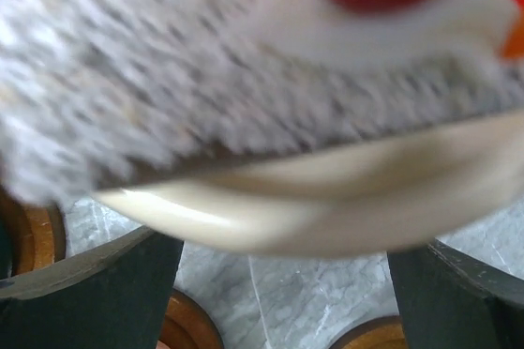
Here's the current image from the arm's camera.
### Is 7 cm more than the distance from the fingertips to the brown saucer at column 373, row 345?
No.

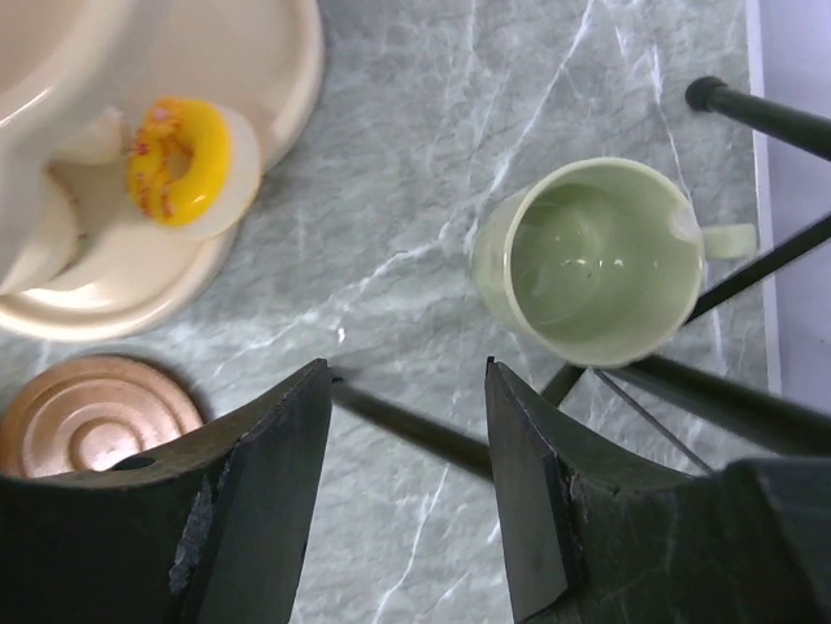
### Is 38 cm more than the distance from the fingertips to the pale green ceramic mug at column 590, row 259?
Yes.

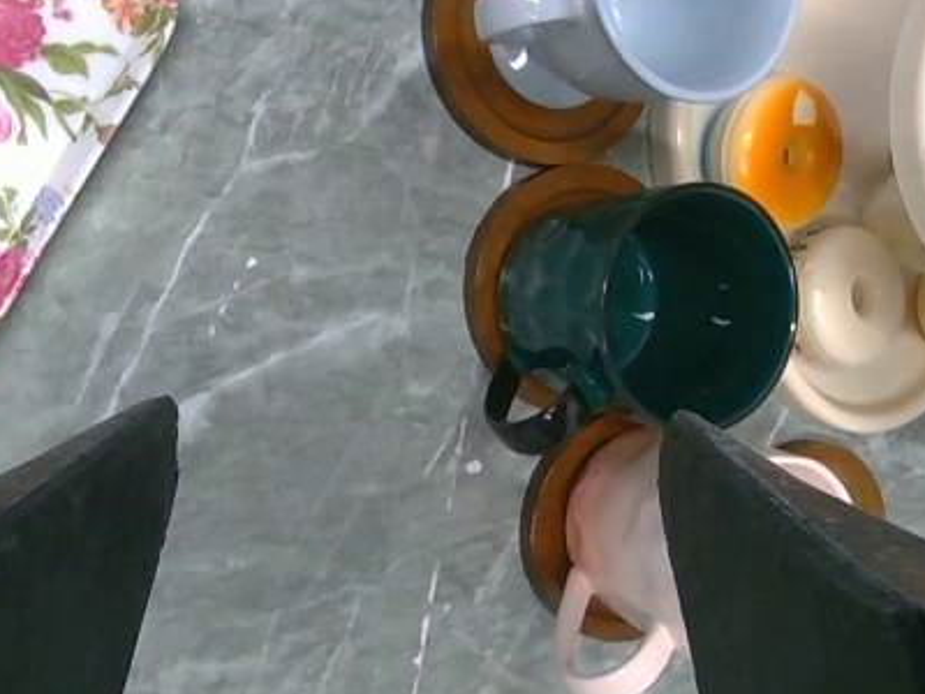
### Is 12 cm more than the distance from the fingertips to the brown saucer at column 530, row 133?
No.

